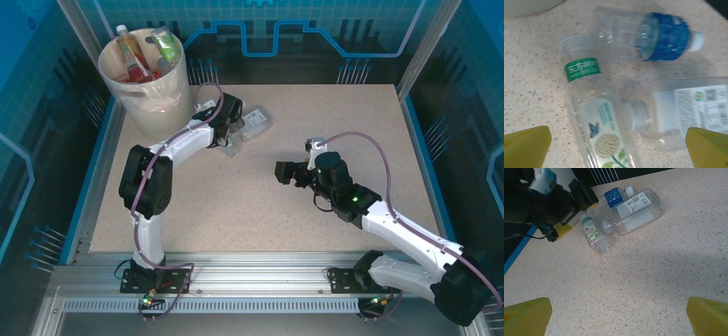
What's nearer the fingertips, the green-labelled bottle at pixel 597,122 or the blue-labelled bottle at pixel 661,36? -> The green-labelled bottle sits closer.
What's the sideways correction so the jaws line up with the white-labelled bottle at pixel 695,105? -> Something like 0.097 m right.
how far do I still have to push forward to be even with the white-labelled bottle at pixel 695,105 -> 0.074 m or so.
